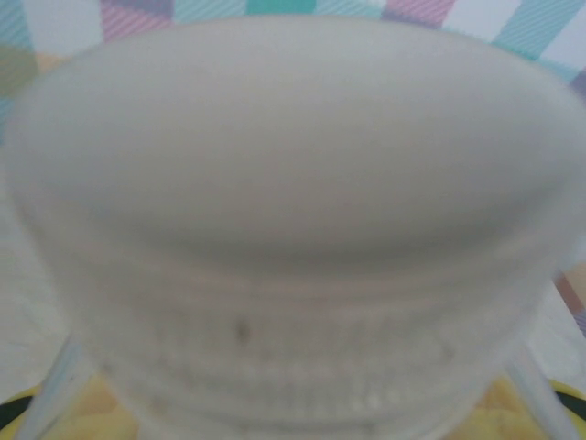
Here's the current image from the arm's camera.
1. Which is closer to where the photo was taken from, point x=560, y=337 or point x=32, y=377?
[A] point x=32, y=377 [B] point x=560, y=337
A
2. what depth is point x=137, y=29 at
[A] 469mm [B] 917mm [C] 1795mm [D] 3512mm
A
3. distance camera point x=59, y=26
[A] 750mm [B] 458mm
B
